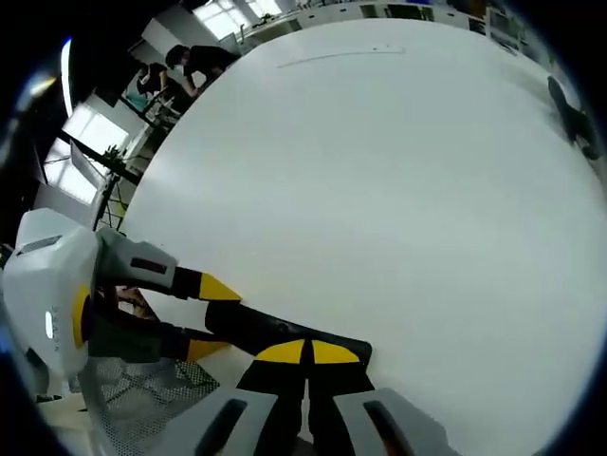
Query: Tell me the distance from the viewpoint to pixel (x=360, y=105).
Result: Estimated at 198 millimetres.
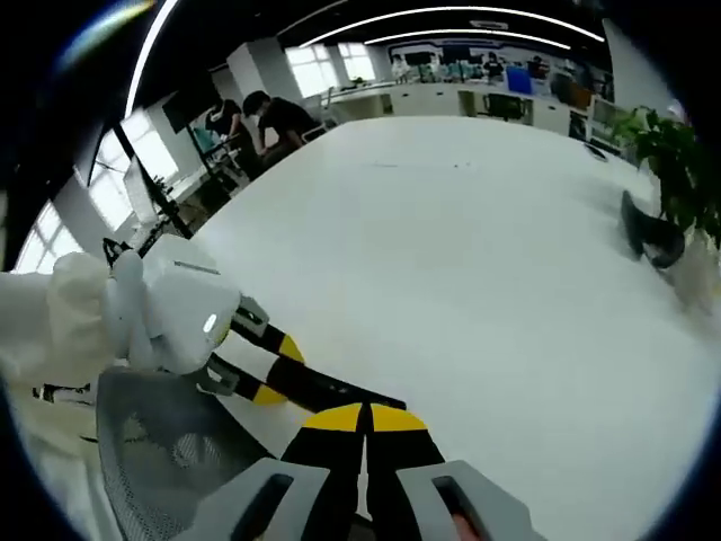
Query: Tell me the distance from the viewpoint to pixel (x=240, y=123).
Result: Estimated at 1676 millimetres.
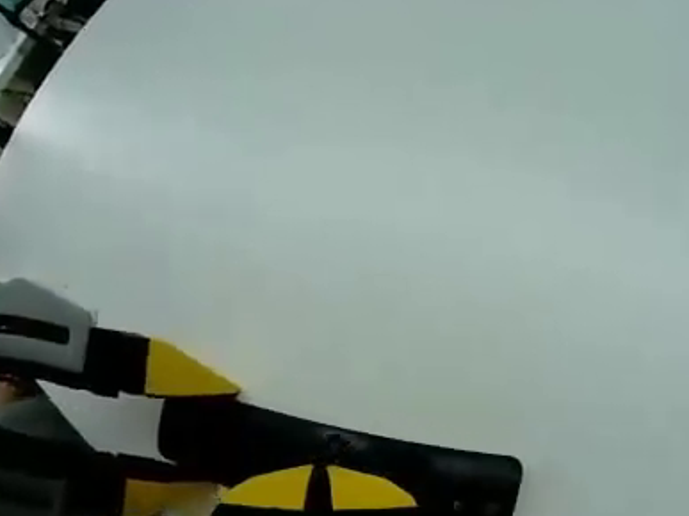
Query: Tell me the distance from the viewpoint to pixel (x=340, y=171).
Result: Estimated at 174 millimetres.
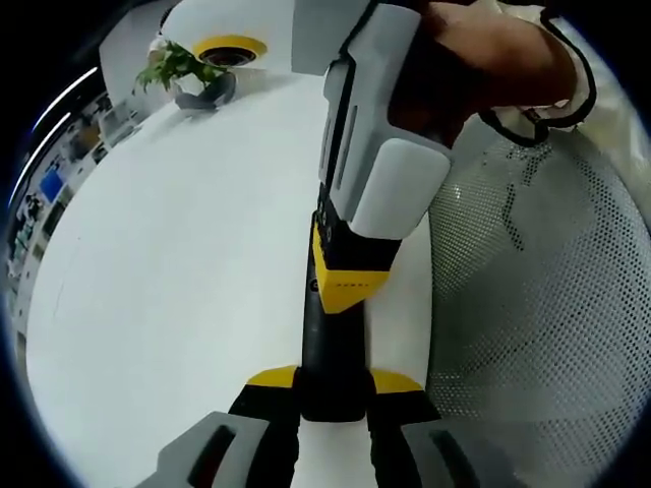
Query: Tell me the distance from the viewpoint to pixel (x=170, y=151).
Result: Estimated at 274 millimetres.
